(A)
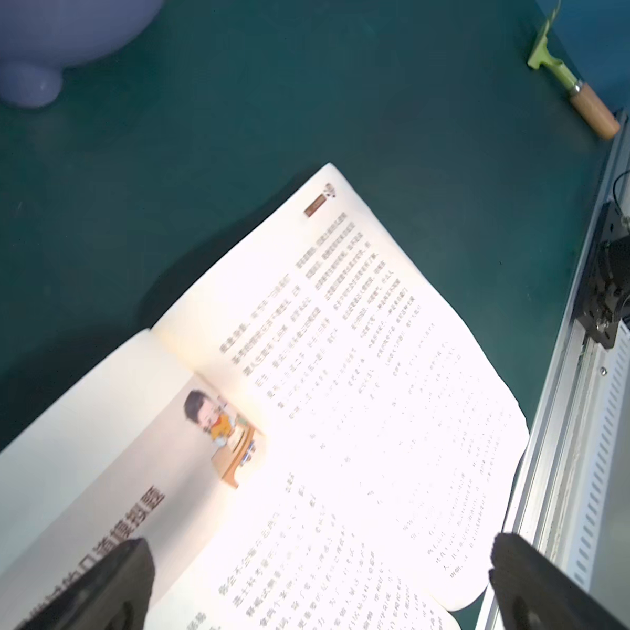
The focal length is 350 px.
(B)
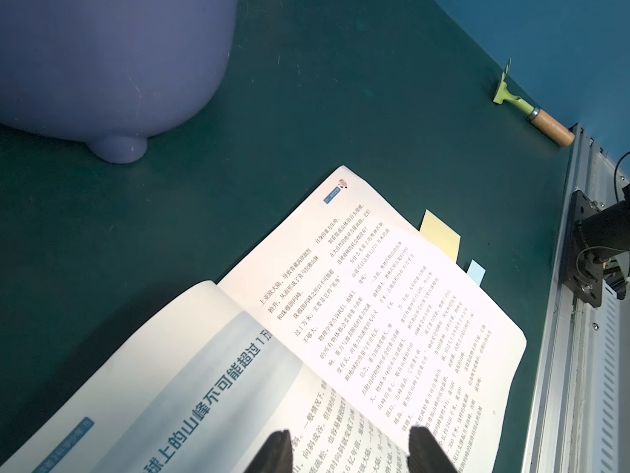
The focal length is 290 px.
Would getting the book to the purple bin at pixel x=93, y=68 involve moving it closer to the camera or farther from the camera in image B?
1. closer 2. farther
1. closer
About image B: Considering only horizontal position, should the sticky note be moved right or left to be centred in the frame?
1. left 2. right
1. left
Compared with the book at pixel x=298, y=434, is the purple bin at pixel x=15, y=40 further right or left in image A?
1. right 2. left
2. left
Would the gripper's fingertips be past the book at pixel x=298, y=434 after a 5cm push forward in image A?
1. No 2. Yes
1. No
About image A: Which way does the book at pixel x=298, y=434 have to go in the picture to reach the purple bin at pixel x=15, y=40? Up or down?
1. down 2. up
2. up
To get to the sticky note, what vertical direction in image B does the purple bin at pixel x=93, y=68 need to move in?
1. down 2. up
1. down
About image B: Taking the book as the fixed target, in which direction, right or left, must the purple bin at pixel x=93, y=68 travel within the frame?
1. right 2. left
1. right
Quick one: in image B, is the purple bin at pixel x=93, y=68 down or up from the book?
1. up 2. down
1. up
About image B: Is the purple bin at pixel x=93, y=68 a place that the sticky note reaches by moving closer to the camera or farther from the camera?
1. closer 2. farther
1. closer
